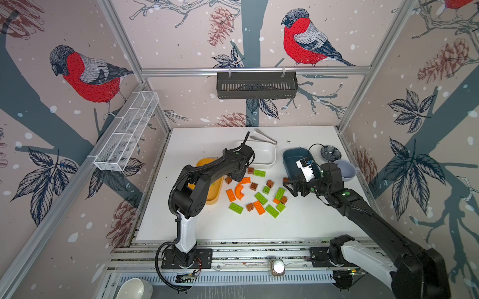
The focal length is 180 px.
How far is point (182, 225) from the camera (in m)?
0.56
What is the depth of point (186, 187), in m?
0.55
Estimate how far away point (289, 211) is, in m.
0.88
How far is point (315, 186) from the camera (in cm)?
69.7
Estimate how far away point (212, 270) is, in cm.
72.7
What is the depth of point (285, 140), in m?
1.19
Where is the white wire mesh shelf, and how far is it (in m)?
(126, 130), 0.806 m
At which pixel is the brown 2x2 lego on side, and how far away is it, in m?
(269, 183), 0.951 m
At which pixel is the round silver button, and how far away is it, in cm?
(277, 265), 63.5 cm
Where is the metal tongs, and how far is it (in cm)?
(262, 136), 121.4 cm
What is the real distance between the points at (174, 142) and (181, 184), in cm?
72.6
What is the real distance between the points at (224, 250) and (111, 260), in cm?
46.7
